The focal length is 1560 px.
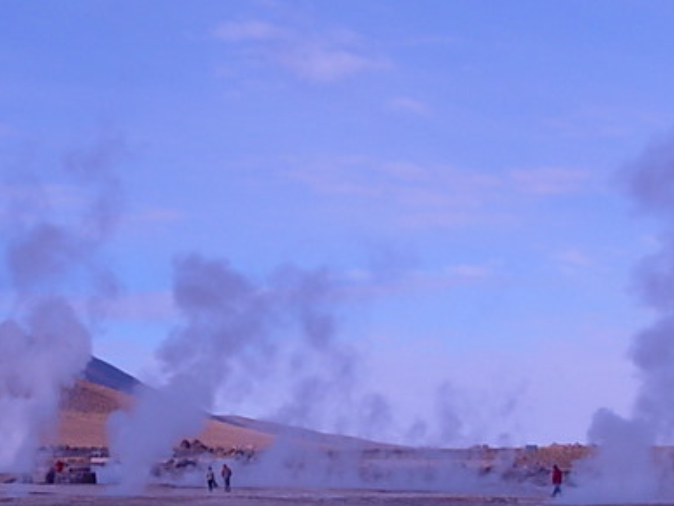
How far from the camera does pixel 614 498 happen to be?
181 feet

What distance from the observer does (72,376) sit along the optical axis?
7831 centimetres

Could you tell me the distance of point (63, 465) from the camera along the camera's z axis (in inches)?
2687

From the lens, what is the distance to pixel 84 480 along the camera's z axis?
62.4 m

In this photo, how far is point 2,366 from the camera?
77522mm

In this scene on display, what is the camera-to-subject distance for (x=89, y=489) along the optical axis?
56.0m

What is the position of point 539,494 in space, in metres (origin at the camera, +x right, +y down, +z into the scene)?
(7.32, 8.74, 56.65)

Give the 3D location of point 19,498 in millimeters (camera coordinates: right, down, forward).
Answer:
(-9719, 7501, 47215)

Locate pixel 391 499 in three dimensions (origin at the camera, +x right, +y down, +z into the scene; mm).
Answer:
(1708, 7670, 48461)

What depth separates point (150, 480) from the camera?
67.8m

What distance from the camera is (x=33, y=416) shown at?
78.7 meters

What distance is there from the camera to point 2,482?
64.5 meters
